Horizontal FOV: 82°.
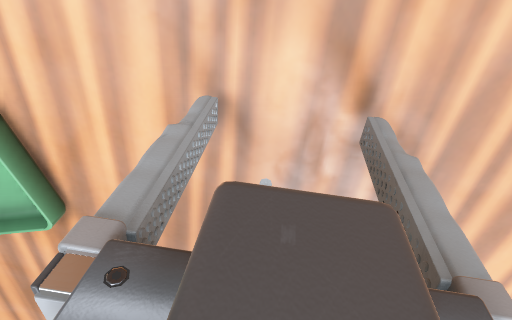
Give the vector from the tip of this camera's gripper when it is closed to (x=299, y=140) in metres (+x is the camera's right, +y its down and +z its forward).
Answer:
(0.009, 0.010, 0.025)

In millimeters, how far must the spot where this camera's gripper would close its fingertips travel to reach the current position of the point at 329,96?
29

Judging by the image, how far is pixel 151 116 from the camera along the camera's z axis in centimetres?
19.2

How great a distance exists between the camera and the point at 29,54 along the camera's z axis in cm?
17.7

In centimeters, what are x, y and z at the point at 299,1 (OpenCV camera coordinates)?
(2.2, -7.9, 14.8)

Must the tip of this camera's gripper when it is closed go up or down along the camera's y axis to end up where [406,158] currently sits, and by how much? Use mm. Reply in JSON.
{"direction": "down", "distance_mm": 22}

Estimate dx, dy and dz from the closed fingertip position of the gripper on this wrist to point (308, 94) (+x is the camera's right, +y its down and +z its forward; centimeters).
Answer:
(1.2, -1.6, 0.7)

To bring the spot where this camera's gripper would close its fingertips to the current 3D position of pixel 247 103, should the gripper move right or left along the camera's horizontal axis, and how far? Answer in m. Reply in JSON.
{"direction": "left", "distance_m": 0.024}

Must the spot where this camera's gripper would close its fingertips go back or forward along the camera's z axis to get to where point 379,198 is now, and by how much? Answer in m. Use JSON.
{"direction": "back", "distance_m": 0.040}

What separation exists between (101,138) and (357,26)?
6.89 inches

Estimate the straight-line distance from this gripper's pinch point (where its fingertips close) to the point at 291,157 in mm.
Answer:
39

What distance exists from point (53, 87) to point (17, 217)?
0.135 meters

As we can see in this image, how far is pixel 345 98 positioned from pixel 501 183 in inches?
4.78

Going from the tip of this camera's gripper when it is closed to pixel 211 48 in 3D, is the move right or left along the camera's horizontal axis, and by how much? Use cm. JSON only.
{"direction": "left", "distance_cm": 4.3}

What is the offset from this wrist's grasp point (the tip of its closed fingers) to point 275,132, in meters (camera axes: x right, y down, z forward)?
(-0.006, 0.005, 0.023)

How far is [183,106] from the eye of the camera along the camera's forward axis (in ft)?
0.609

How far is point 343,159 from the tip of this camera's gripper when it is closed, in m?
0.053

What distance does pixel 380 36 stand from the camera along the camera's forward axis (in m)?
0.153

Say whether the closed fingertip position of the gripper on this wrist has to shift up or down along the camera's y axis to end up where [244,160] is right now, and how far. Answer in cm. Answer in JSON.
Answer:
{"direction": "down", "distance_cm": 2.3}

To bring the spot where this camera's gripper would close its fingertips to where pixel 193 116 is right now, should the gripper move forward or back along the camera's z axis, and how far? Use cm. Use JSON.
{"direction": "back", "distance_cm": 2.6}
